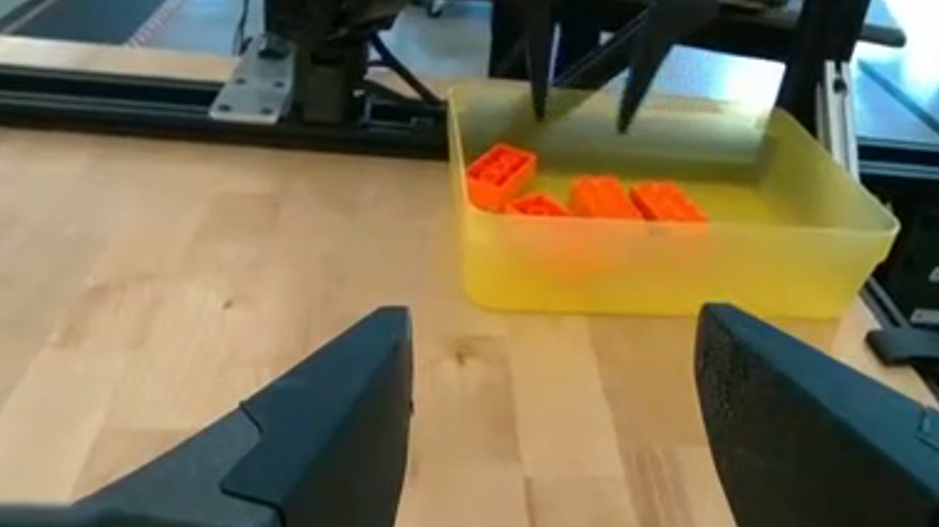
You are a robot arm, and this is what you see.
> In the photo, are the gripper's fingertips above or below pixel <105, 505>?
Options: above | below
above
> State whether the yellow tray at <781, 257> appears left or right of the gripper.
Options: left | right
right
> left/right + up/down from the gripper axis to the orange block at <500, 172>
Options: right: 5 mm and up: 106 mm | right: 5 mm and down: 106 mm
right: 5 mm and down: 106 mm
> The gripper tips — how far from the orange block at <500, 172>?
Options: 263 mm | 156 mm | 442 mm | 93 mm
442 mm
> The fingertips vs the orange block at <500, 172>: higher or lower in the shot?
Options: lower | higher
lower
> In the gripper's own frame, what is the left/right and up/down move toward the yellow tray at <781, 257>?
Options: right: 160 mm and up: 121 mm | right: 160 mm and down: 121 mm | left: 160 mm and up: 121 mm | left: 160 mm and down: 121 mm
right: 160 mm and down: 121 mm
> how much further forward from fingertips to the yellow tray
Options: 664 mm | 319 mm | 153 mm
319 mm
